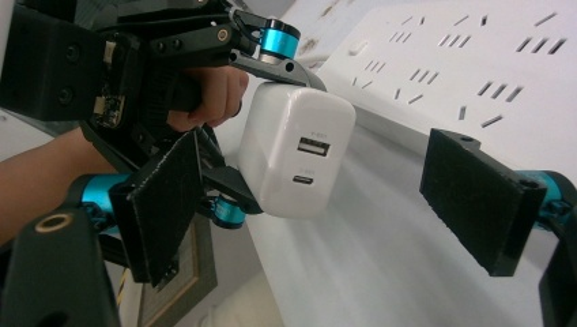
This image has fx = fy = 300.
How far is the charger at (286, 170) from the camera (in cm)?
10.9
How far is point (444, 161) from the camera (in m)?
0.094
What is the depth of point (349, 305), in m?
0.149
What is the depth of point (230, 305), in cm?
34.5
